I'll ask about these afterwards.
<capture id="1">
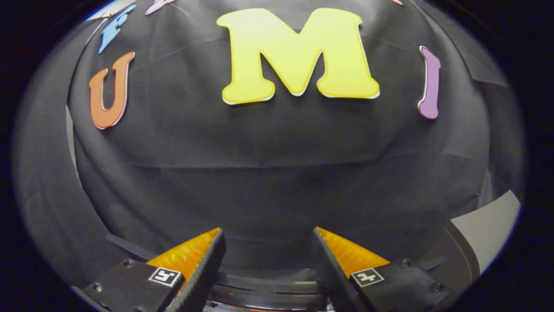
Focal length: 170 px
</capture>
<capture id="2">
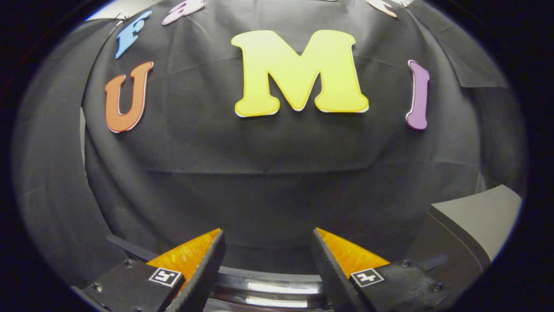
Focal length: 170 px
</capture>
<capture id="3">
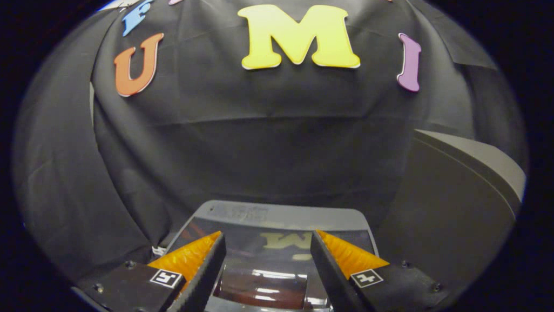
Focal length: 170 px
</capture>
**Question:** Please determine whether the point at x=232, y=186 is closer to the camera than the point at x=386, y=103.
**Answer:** no

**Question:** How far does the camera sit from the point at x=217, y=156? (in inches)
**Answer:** about 22.9 inches

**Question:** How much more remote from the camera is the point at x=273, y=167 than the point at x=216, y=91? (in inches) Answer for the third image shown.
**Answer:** about 3.6 inches

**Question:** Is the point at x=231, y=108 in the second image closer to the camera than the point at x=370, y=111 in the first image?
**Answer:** no

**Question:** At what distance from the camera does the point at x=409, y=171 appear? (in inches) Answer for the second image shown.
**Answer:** about 17.5 inches

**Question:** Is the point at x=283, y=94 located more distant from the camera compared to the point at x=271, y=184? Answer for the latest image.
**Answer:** no

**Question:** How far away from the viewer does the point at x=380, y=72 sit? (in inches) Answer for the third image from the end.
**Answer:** about 12.6 inches

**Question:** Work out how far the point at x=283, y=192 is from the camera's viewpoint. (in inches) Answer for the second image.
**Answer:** about 18.7 inches

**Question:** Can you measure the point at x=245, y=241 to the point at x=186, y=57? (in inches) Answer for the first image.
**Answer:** about 26.0 inches

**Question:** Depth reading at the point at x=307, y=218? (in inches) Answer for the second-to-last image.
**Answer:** about 19.2 inches

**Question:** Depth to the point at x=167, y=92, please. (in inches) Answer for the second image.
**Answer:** about 17.2 inches

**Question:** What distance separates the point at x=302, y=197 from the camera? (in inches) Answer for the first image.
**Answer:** about 17.4 inches

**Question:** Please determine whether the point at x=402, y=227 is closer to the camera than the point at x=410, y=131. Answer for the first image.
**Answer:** no

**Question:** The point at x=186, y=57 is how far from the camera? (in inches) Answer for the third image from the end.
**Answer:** about 13.0 inches

